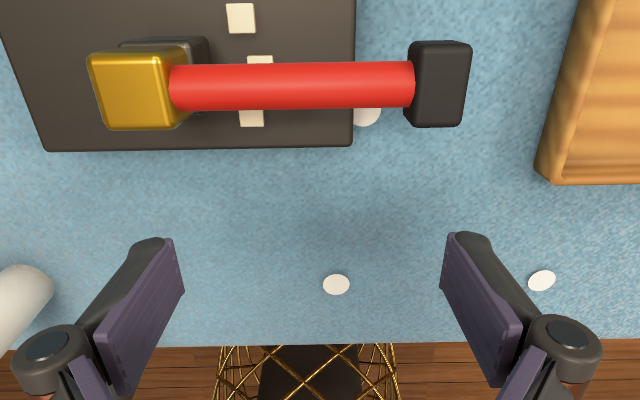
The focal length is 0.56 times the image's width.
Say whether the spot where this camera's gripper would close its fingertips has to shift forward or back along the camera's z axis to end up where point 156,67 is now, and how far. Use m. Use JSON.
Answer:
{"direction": "forward", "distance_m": 0.027}

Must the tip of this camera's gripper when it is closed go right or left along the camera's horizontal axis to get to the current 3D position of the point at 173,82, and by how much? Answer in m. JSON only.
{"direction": "left", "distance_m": 0.064}

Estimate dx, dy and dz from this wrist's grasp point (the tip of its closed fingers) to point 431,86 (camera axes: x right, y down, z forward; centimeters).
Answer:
(5.4, -7.4, 3.1)

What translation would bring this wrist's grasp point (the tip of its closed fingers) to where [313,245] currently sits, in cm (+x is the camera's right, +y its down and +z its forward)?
(-0.3, 2.0, 20.2)

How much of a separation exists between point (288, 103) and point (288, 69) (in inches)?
0.60

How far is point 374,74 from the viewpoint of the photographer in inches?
6.57

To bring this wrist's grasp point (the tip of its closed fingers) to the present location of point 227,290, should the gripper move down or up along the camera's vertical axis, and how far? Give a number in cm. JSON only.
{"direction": "down", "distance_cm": 6.7}

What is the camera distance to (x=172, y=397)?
1.641 metres

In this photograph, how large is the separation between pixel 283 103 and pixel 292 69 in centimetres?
1.6

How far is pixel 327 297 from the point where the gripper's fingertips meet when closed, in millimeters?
245

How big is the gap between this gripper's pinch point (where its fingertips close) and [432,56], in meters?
0.103

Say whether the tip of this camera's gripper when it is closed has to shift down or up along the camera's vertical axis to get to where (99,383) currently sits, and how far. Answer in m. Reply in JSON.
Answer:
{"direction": "down", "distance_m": 0.017}

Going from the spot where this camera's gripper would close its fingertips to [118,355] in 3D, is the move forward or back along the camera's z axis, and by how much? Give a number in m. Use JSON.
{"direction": "back", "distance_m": 0.041}

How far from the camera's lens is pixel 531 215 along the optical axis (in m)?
0.324

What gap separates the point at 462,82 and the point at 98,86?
0.164 meters

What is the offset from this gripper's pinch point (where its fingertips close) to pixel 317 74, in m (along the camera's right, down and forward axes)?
(0.002, -0.080, 0.032)

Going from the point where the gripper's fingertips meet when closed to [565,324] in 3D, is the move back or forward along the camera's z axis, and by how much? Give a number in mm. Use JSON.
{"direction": "back", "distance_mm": 46}

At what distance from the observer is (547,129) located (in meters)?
0.278

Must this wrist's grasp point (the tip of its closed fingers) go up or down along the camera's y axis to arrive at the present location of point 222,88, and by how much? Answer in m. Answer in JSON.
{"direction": "up", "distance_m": 0.074}

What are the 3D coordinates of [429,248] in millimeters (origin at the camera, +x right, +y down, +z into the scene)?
(102, 45, 340)
